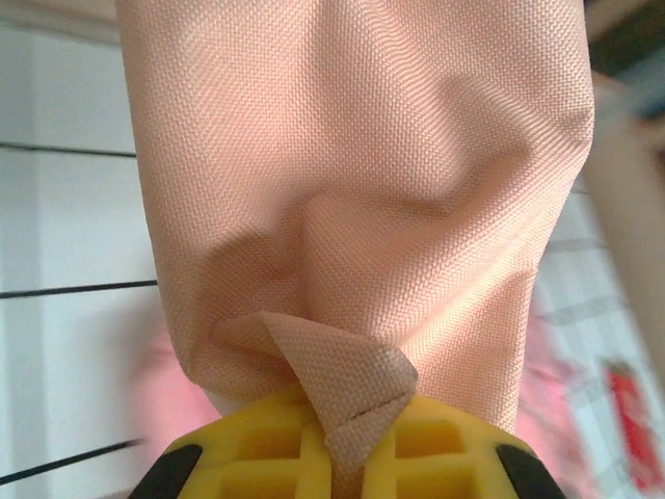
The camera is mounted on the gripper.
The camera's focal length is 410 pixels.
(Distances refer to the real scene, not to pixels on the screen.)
How far are pixel [261, 55] and pixel [353, 197] from each other? Round it. -> I get 4cm.
From this vantage point, how far off is pixel [188, 437]? Round it. -> Pixel [188, 437] sits about 7cm away.
What's the distance to pixel [353, 197] from the camera position? Round it. -> The depth is 9cm.
